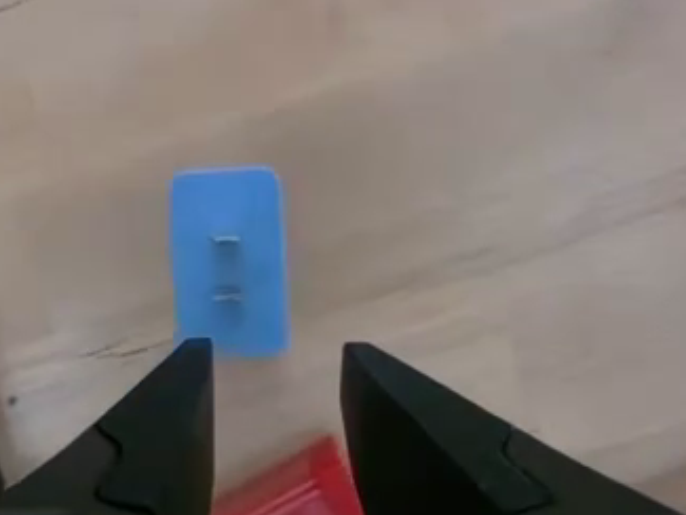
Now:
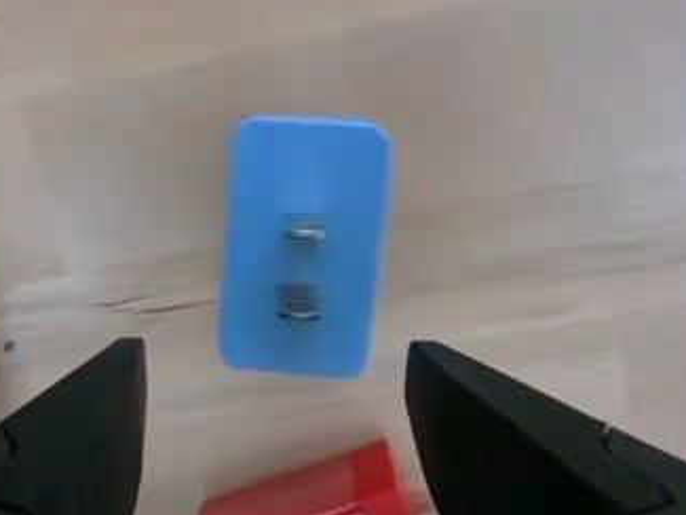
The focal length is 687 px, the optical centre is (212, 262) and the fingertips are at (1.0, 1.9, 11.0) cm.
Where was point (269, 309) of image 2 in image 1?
[208, 303]
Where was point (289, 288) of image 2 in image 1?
[220, 287]
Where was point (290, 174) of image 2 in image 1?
[211, 209]
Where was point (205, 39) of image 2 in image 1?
[147, 134]
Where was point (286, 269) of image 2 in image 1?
[216, 275]
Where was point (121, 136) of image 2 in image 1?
[90, 216]
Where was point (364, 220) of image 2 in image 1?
[267, 233]
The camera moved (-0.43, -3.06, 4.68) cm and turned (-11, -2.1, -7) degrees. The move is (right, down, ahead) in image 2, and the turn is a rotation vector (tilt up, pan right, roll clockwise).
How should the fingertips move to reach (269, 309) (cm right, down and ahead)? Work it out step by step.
Match in image 1: (208, 303)
Lens distortion: small
Corrected for the turn = (208, 303) rotated by (11, 2.1, 7) degrees = (236, 172)
Disparity in y = 172 - 309 = -137 px
Pixels from centre = 172 - 262 = -90 px
Depth = (focal length * move down - pixels from centre * move ahead) / disparity = (687 * (-3.06) - (-90) * 4.68) / (-137) = (-2102.22 - (-421.2)) / (-137) = -1681.02 / (-137) = 12.3 cm
Right of the camera = (x - centre x) * depth / focal length = (269 - 212) * 12.3 / 687 = 1.0 cm
Down from the camera = (y - centre y) * depth / focal length = (309 - 262) * 12.3 / 687 = 0.8 cm
Offset = (right, down, depth) - fingertips = (1.0, 0.8, 12.3) - (1.0, 1.9, 11.0) = (0.0, -1.1, 1.3) cm
Between the fingers? no
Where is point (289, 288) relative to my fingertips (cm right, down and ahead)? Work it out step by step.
Match in image 1: (220, 287)
Lens distortion: small
Corrected for the turn = (220, 287) rotated by (11, 2.1, 7) degrees = (250, 157)
Disparity in y = 157 - 288 = -131 px
Pixels from centre = 157 - 262 = -105 px
Depth = (focal length * move down - pixels from centre * move ahead) / disparity = (687 * (-3.06) - (-105) * 4.68) / (-131) = (-2102.22 - (-491.4)) / (-131) = -1610.82 / (-131) = 12.3 cm
Right of the camera = (x - centre x) * depth / focal length = (289 - 212) * 12.3 / 687 = 1.4 cm
Down from the camera = (y - centre y) * depth / focal length = (288 - 262) * 12.3 / 687 = 0.5 cm
Offset = (right, down, depth) - fingertips = (1.4, 0.5, 12.3) - (1.0, 1.9, 11.0) = (0.4, -1.4, 1.3) cm
Between the fingers? no
